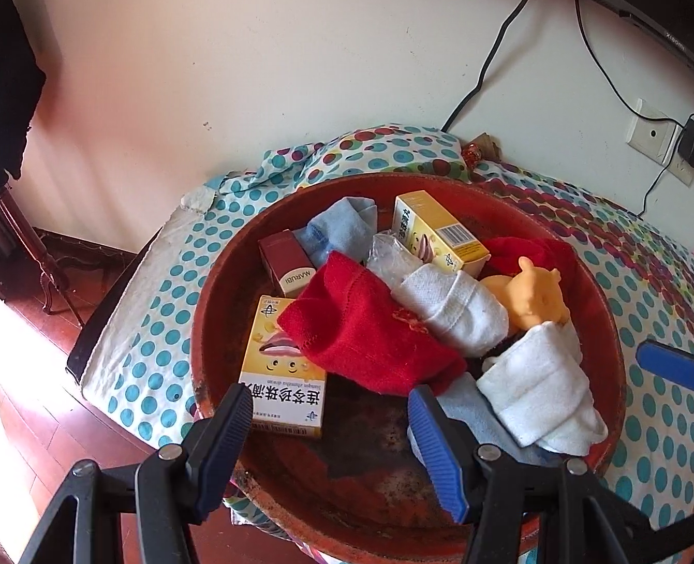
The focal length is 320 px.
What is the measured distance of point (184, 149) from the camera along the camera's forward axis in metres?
0.590

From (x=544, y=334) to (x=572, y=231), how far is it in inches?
10.77

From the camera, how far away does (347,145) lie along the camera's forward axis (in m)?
0.397

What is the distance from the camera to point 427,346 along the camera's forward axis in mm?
156

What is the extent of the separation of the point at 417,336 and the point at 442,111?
394 mm

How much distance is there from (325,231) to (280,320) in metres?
0.095

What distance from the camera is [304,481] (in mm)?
157

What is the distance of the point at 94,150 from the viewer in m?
0.649

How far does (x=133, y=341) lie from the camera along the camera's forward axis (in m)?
0.376

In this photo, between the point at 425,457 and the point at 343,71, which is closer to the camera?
the point at 425,457

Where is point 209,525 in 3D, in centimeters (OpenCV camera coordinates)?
(-32.9, 58.9, 54.8)

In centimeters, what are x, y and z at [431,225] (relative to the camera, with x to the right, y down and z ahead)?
(6.0, -4.0, 21.8)

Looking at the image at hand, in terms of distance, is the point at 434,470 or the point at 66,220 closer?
the point at 434,470

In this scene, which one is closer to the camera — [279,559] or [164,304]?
[164,304]

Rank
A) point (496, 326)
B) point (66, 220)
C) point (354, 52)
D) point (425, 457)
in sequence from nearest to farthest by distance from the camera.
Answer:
point (425, 457)
point (496, 326)
point (354, 52)
point (66, 220)

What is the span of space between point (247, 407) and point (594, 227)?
0.465 meters

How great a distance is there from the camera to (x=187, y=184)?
66.9 cm

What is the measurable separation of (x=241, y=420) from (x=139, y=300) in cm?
43.8

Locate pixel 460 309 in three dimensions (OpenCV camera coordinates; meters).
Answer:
(0.064, 0.014, 0.169)

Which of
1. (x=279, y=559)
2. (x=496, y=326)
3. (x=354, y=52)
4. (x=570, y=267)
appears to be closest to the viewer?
(x=496, y=326)

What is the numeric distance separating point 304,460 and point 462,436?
0.121 metres

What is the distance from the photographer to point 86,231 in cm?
100.7

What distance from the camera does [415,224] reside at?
231 millimetres
